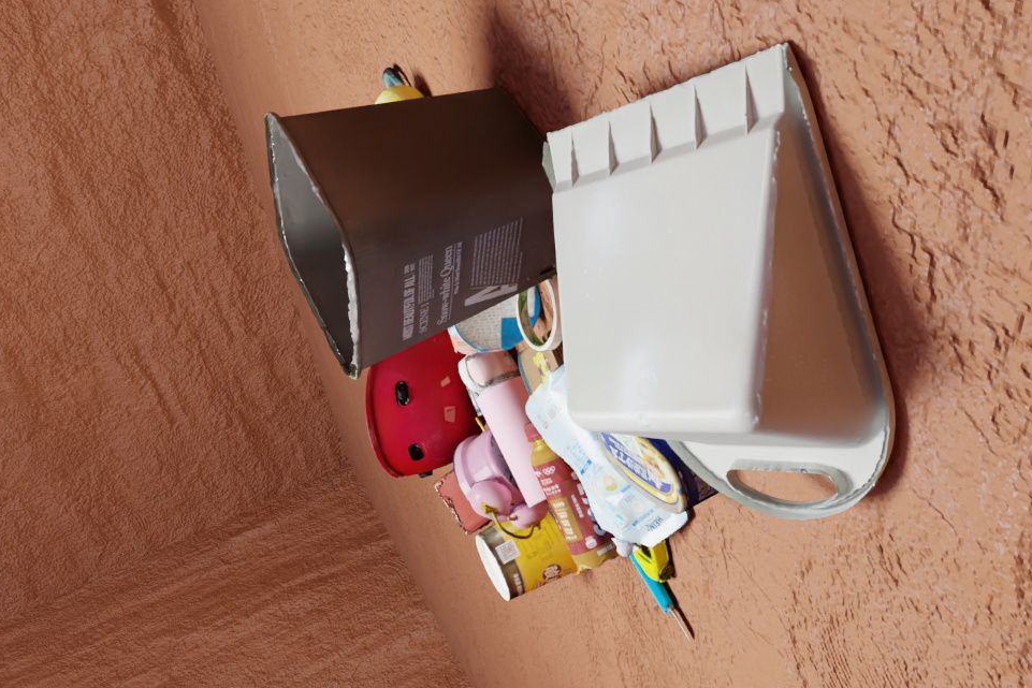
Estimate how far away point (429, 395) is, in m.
1.24
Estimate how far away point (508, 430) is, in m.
1.15
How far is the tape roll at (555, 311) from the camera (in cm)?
99.1
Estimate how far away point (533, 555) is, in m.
1.22
